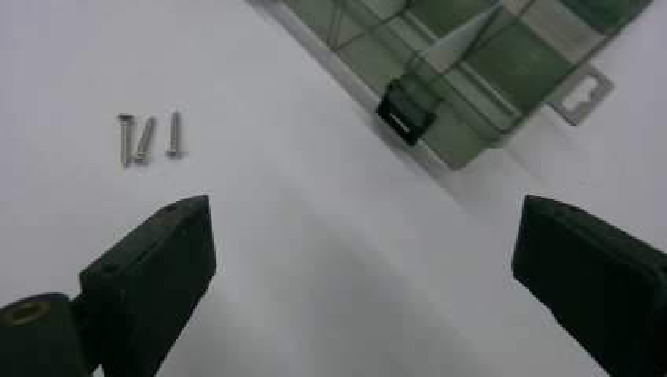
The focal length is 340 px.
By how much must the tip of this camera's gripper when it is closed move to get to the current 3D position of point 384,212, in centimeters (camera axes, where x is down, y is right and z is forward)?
(0.5, 1.5, 4.7)

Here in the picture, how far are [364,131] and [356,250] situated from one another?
0.06 m

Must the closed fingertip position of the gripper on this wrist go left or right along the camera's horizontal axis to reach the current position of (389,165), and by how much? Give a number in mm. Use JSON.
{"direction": "right", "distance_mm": 19}

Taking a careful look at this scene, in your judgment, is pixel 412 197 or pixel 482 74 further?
pixel 482 74

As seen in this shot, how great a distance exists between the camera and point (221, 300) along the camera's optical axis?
13.4cm

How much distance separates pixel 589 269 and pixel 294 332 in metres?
0.10

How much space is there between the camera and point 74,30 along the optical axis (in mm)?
169

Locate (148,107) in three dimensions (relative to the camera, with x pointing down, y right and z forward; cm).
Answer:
(-3.8, -8.7, 16.0)

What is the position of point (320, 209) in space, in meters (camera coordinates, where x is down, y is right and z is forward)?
(0.010, -0.006, 0.155)

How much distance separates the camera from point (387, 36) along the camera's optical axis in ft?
0.49

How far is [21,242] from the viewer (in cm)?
13.0

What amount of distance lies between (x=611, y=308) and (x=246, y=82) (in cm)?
16.5

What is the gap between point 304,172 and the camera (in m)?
0.16

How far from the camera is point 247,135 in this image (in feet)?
0.53

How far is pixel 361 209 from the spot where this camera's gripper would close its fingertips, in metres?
0.05

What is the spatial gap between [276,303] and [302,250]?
2.4cm

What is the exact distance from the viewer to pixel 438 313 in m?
0.15

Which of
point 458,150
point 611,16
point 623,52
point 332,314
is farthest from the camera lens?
point 623,52

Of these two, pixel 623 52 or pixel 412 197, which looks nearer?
pixel 412 197

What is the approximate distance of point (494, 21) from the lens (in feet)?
0.57

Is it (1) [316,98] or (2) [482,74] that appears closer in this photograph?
(1) [316,98]

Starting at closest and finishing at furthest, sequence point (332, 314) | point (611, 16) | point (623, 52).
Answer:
1. point (332, 314)
2. point (611, 16)
3. point (623, 52)

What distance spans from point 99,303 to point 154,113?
0.12m

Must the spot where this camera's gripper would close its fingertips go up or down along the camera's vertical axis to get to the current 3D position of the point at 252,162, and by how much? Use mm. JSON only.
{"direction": "up", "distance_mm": 18}

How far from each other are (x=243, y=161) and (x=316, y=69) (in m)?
0.07

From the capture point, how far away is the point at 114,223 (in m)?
0.14

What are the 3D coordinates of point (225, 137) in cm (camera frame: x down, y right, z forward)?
(-2.4, -5.0, 16.1)
